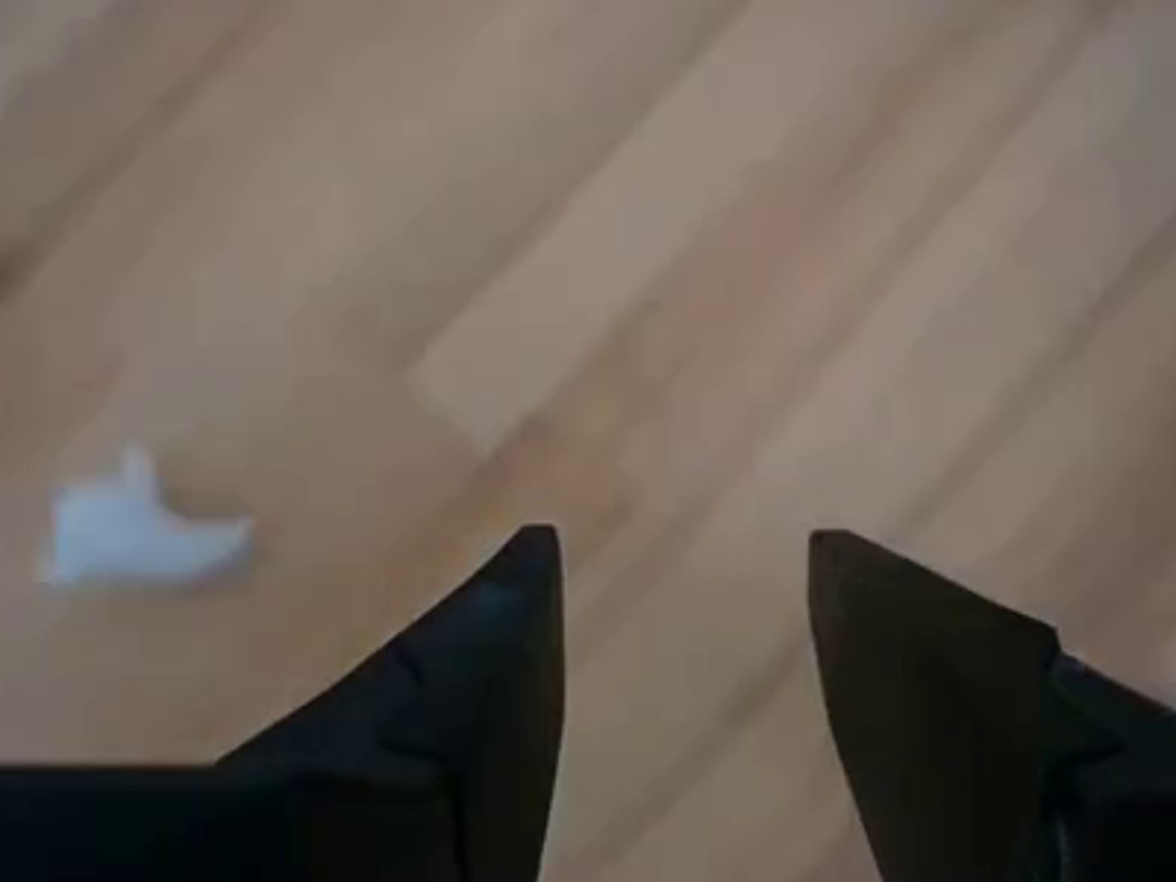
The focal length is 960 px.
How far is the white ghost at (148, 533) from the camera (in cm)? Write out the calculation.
True size ≈ 2.4 cm
Edge pixels: (148, 454), (148, 586)
Size in pixels = 586 − 454 = 132 px
Depth = focal length × true size ÷ size in pixels = 960 × 2.4 ÷ 132 = 17.5 cm
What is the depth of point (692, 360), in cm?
18.1
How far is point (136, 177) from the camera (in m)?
0.179
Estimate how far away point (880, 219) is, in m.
0.186
